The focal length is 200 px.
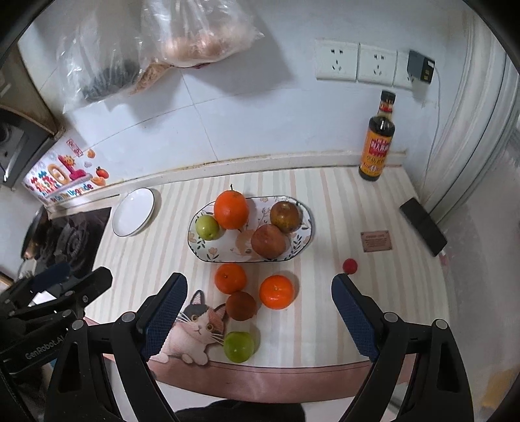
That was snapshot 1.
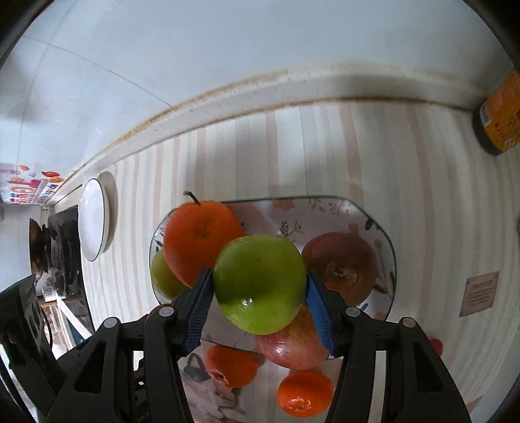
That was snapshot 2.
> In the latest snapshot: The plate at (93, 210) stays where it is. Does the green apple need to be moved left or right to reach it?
left
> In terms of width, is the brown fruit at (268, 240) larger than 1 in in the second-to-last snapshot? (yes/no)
Yes
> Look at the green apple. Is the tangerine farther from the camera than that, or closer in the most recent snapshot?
farther
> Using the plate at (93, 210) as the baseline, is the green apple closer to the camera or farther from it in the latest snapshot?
closer
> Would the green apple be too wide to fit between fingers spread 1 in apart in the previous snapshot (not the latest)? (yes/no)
Yes
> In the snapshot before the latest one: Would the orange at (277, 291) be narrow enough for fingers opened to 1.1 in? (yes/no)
No
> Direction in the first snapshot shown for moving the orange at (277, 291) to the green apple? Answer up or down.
up
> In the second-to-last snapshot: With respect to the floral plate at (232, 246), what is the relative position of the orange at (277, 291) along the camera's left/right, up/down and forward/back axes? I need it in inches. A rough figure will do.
right: 4 / down: 3 / back: 4
